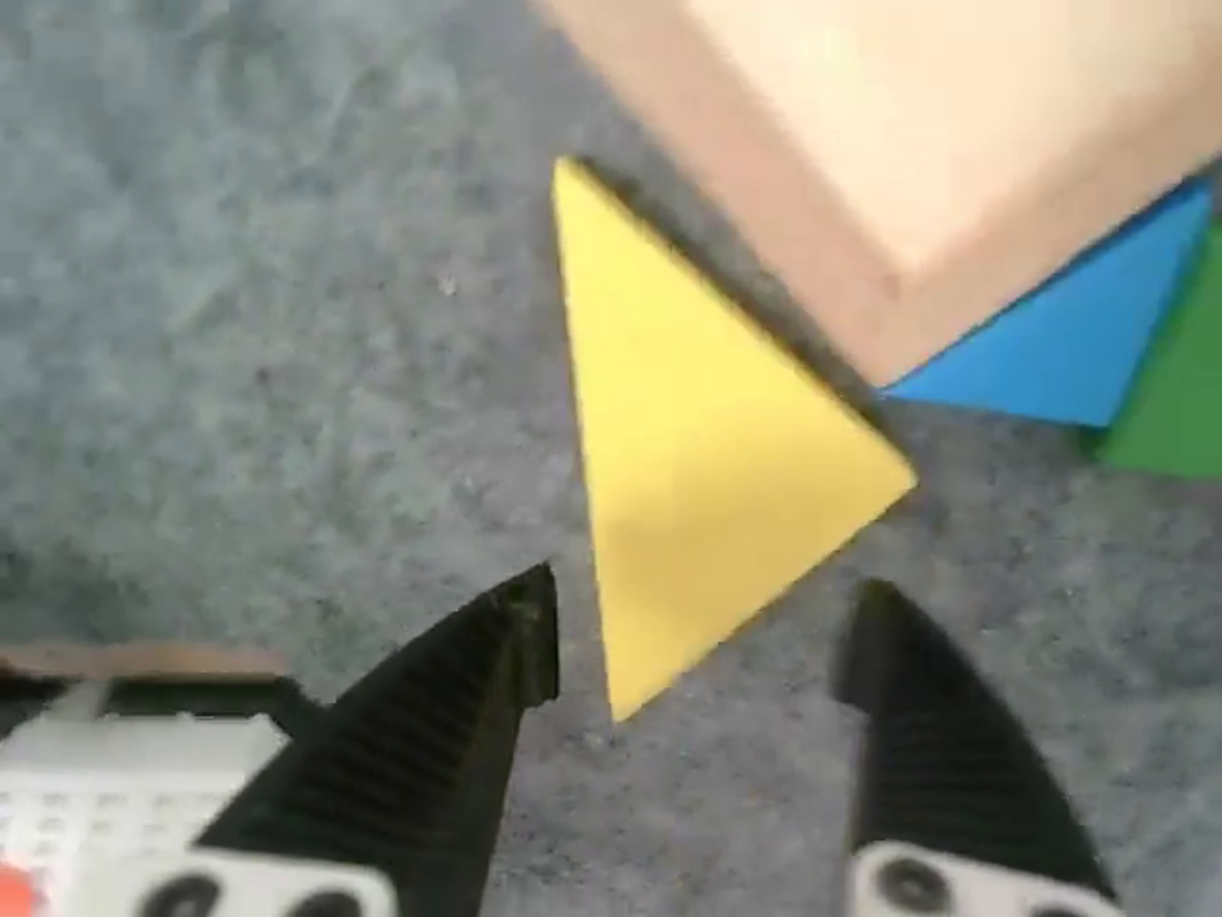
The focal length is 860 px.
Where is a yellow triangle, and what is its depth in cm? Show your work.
Position in the image: (697, 449)
Edges: (582, 440), (872, 407)
Apparent span = sqrt((872 - 582)^2 + (440 - 407)^2) = 292 px
True span ≈ 4.5 cm
Depth = focal length * true span / apparent span = 860 * 4.5 / 292 = 13.3 cm
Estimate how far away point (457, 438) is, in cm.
13.8
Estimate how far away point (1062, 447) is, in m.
0.13
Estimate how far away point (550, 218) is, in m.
0.12
